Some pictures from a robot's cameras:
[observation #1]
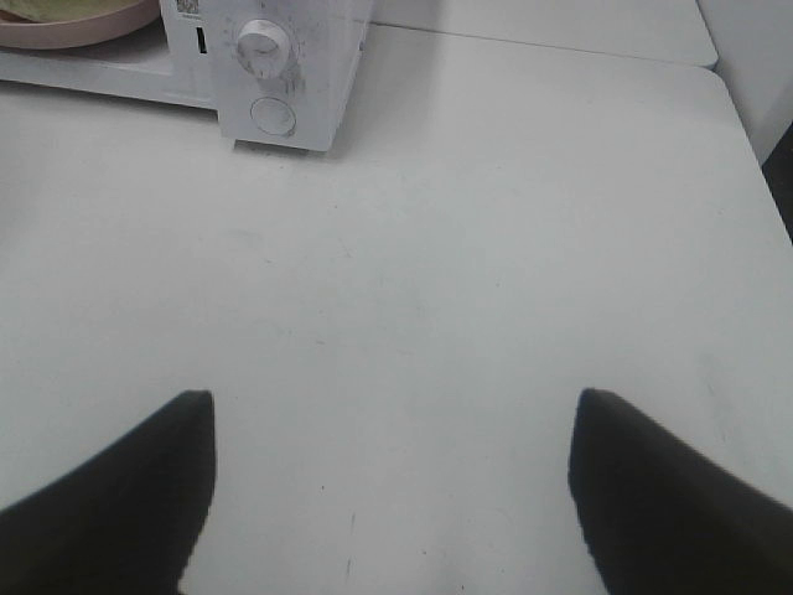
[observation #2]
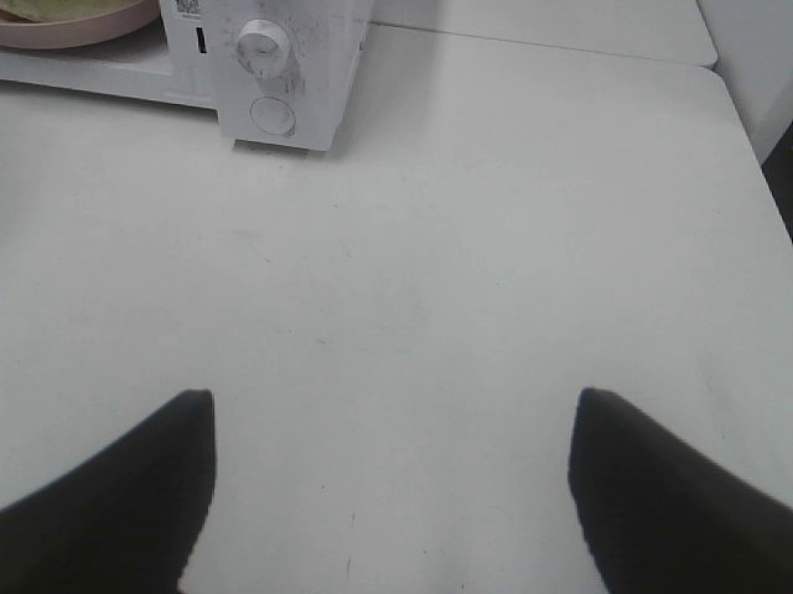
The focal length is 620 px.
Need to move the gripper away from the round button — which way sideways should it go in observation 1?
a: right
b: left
a
